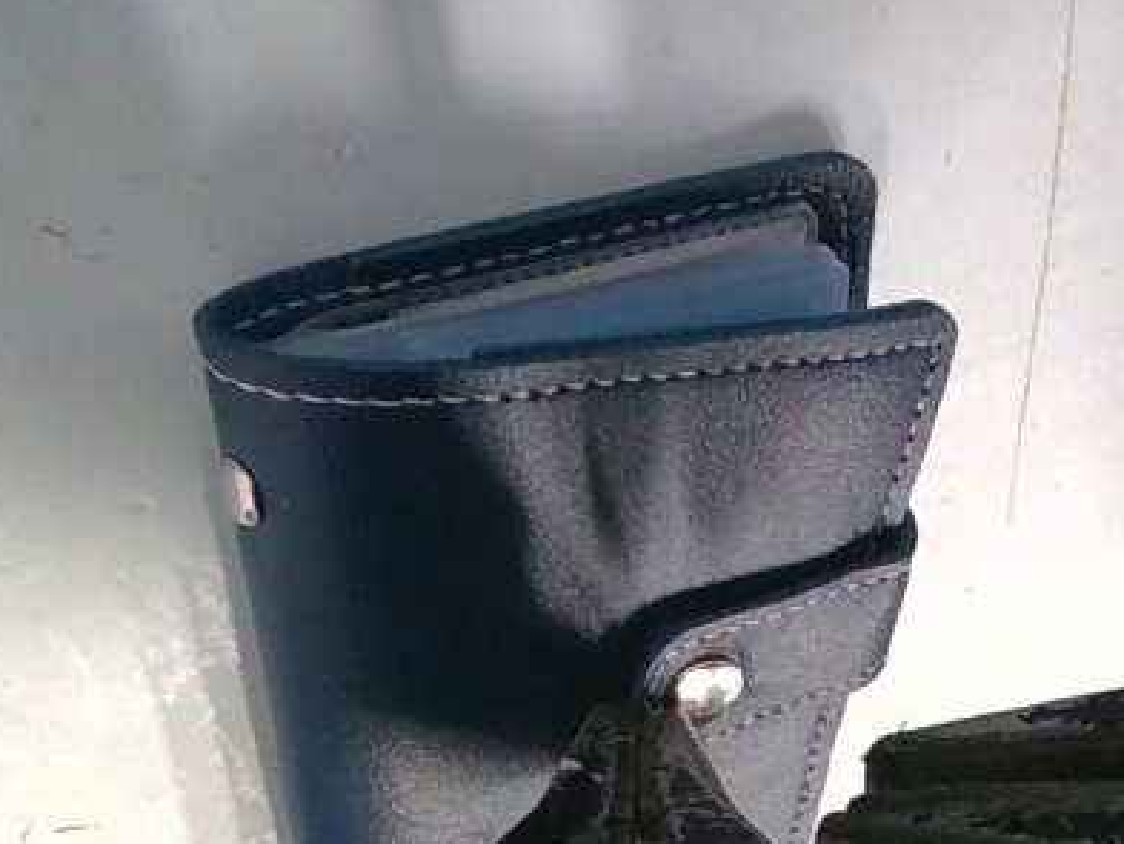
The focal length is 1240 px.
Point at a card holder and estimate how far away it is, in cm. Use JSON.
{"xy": [564, 519], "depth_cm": 12.5}
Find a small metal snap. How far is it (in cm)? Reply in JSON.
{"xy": [707, 690], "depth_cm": 14.6}
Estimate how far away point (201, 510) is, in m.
0.124
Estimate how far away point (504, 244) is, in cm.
12.0
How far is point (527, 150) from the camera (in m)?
0.118
